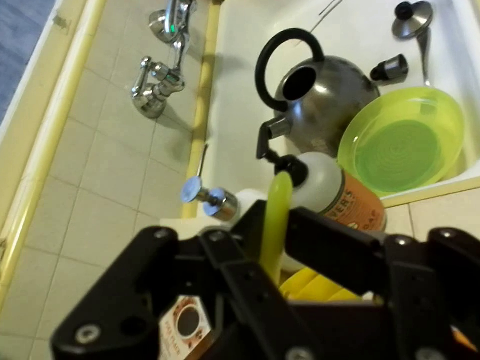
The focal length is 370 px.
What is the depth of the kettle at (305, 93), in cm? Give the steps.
Physical size ≈ 18.4 cm
Edges: (274, 137), (332, 56)
Size in pixels = sqrt((332 - 274)^2 + (137 - 56)^2) = 100 px
Depth = focal length * physical size / size in pixels = 370 * 18.4 / 100 = 68.1 cm
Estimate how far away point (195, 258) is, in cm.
11.4
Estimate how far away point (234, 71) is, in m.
0.852
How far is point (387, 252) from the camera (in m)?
0.115
